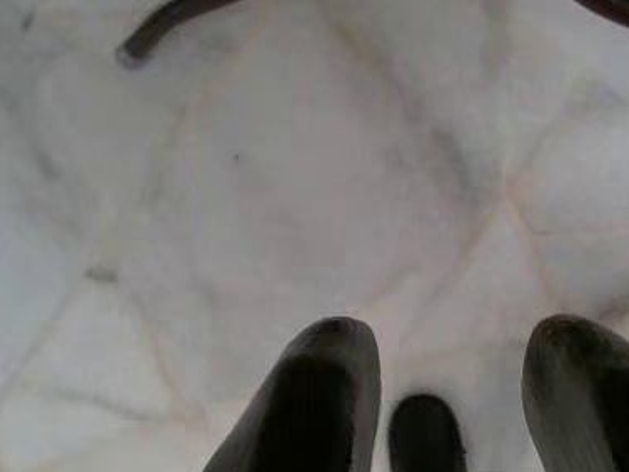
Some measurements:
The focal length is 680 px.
Q: i need the depth for the spot at pixel (538, 261)
A: 64.4 centimeters.
Q: Along the viewing direction, how far away is the spot at pixel (486, 429)?
A: 62.9 centimeters.
Q: Is the separation between the spot at pixel (371, 195) and the camera under 100 centimeters?
A: Yes.
Q: What's the range from the camera to the spot at pixel (271, 137)?
A: 71.3 centimeters.
Q: Distance of the spot at pixel (241, 204) from the lens?
A: 70.9 centimeters.
Q: Could you estimate how far the spot at pixel (302, 134) is from the camera?
A: 70.7 centimeters.
Q: Give me the depth of the spot at pixel (64, 384).
A: 71.9 centimeters.
